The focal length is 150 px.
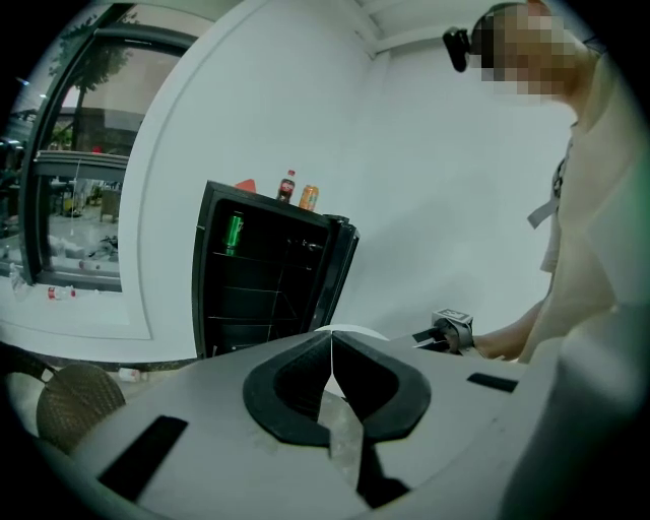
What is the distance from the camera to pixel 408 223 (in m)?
0.640

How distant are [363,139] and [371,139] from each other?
0.060 m

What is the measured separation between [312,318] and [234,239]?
14.35 inches

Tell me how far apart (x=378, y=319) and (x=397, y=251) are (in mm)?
343

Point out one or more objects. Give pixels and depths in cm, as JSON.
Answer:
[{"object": "green can", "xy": [233, 231], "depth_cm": 43.6}]

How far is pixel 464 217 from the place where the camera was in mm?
486

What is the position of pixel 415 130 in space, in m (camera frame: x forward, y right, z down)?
(0.598, 0.464, -0.682)

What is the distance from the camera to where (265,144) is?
1.736 ft

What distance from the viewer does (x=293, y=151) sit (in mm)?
606

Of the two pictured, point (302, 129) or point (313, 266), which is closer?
point (313, 266)

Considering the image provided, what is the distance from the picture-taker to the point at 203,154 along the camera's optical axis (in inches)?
16.38

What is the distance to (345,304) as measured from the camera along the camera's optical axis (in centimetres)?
83.0

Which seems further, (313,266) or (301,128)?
(301,128)

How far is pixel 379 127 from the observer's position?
0.735 metres

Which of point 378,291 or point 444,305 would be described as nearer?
point 444,305

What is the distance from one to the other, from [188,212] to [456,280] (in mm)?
1081

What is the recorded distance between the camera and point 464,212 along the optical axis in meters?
0.485

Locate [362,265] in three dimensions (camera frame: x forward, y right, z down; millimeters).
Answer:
(782, 177, 32)
